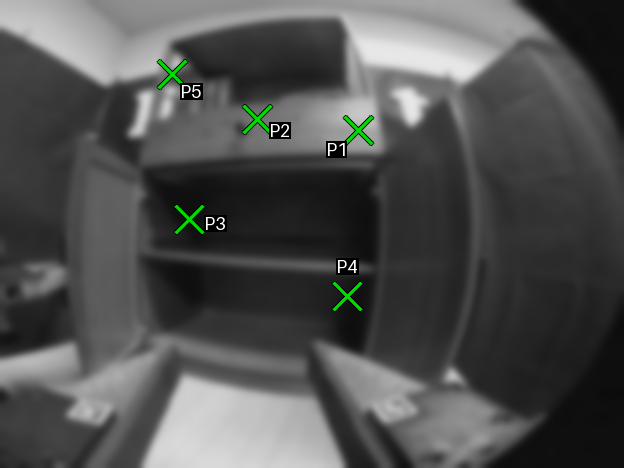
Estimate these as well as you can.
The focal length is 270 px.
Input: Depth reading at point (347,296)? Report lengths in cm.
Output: Around 89 cm.
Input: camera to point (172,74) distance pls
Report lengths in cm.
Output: Approximately 98 cm.
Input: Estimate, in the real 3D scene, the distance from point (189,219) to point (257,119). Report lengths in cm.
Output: roughly 45 cm
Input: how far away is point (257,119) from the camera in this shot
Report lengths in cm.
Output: It's roughly 51 cm from the lens.
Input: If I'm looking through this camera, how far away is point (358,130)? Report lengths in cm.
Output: Looks like 49 cm.
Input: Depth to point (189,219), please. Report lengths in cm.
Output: That's 78 cm.
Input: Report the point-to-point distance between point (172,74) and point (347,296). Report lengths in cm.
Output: Close to 142 cm.
